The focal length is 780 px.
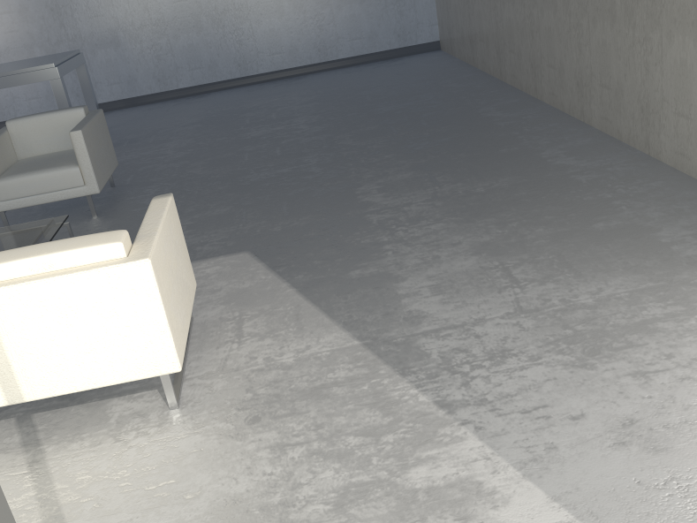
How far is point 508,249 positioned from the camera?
12.1 feet

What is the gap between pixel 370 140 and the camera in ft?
20.1

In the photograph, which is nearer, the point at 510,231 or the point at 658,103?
the point at 510,231

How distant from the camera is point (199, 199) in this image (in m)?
5.38

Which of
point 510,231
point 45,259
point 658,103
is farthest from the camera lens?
point 658,103

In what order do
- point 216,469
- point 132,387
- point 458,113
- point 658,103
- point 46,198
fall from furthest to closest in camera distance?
point 458,113, point 46,198, point 658,103, point 132,387, point 216,469

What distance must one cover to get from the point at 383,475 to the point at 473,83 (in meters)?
5.85

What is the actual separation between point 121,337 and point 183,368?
0.44m

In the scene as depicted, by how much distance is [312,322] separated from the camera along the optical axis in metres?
3.32

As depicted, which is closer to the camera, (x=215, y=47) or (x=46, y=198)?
(x=46, y=198)

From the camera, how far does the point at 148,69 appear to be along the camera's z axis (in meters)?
9.59

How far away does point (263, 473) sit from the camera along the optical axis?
2389 millimetres

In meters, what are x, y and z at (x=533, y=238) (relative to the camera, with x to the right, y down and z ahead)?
(0.89, -0.11, 3.77)

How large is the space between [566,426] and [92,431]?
64.4 inches

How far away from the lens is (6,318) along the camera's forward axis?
2.62 meters

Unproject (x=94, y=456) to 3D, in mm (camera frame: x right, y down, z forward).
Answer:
(-862, 660, 2633)

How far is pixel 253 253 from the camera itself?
4.20 m

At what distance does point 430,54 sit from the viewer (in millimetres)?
9685

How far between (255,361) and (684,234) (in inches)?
78.5

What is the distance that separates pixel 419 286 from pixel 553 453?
1327mm

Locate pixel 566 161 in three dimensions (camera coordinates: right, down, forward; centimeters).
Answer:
(133, -61, 481)

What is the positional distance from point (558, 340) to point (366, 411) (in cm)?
77
